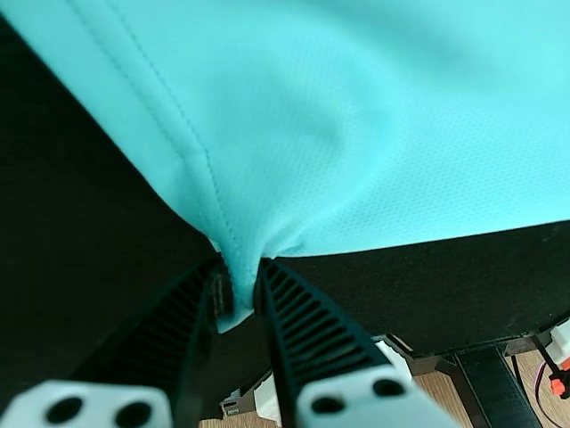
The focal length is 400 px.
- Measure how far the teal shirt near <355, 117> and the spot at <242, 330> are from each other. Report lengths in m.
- around 0.137 m
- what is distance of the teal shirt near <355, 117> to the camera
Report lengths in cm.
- around 11.9 cm
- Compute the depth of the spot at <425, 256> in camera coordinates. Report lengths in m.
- around 0.183 m
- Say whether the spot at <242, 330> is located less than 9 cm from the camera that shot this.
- nope
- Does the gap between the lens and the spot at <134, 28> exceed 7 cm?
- yep
